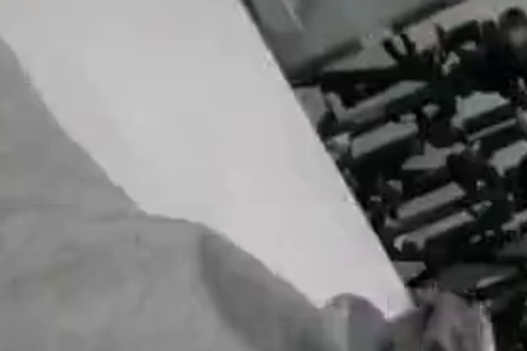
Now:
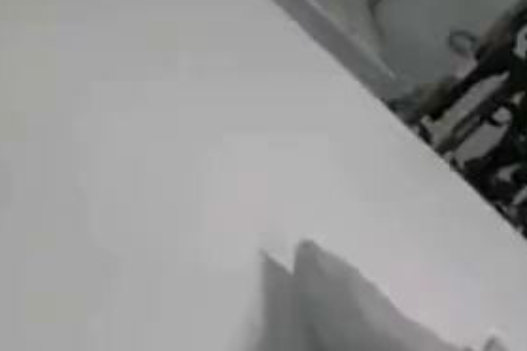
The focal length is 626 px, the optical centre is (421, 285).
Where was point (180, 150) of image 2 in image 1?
out of view
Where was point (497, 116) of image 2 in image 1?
[404, 118]
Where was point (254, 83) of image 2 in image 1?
out of view
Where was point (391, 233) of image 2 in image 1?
[150, 89]
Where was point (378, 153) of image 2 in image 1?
[195, 26]
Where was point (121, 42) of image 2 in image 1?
out of view
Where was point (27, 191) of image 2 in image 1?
out of view
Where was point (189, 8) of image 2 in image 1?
out of view
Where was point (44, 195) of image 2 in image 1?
out of view
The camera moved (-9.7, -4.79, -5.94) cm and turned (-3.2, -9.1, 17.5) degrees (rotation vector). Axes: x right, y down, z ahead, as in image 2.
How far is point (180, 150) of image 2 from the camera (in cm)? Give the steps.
Same point in image 1: out of view, so can't triangulate
Depth ≈ 26.6 cm
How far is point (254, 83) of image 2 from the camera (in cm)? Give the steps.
Same point in image 1: out of view, so can't triangulate
Depth ≈ 37.1 cm
